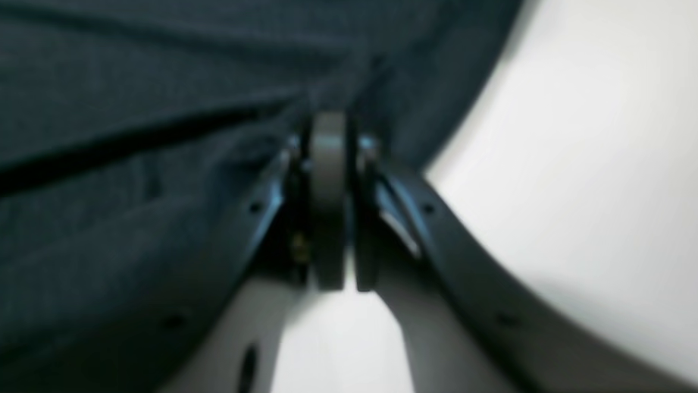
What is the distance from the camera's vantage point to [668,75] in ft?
0.657

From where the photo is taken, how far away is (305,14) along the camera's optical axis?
0.718 feet

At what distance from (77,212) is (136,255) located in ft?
0.120

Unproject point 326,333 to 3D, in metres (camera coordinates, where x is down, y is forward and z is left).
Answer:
(0.050, 0.154, 0.008)

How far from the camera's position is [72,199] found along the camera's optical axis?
17.9cm

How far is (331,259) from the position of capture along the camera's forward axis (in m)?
0.101

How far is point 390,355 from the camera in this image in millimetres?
151

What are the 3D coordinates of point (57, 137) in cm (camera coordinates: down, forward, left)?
(-2.8, 19.2, 13.8)

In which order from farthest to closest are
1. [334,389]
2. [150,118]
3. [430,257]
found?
[150,118]
[334,389]
[430,257]

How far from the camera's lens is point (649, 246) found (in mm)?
166

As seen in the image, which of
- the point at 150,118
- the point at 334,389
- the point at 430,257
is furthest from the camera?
the point at 150,118

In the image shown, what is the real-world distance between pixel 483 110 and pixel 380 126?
49 mm

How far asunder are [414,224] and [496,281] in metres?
0.019

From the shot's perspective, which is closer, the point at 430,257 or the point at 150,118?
the point at 430,257

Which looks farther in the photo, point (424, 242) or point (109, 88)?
point (109, 88)

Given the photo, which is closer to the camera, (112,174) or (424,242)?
(424,242)

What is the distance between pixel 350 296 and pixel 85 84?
0.170 m

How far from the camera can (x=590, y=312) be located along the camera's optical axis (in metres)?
0.156

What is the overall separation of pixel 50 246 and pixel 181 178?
59 millimetres

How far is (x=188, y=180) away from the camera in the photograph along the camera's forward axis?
18.1 cm

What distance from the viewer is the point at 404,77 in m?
0.195

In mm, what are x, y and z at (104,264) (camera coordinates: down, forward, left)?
(27, 166, 98)

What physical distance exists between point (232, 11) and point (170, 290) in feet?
0.652
